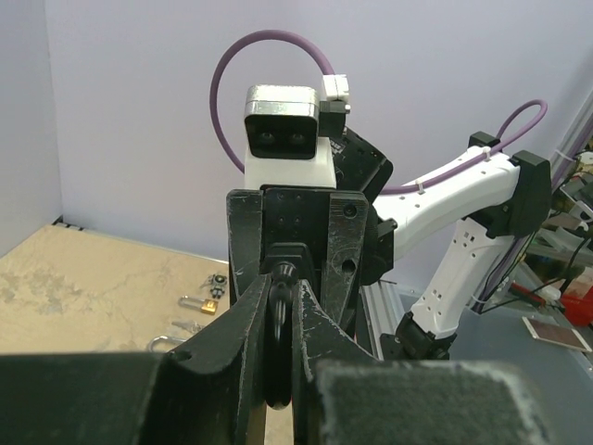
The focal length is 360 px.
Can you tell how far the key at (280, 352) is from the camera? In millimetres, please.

111 mm

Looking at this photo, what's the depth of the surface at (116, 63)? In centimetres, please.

69.2 cm

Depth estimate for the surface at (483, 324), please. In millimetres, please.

858 mm

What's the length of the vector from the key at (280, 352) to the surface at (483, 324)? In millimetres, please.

889 mm

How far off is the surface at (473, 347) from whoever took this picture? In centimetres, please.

77.8 cm

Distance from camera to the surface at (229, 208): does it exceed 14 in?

no

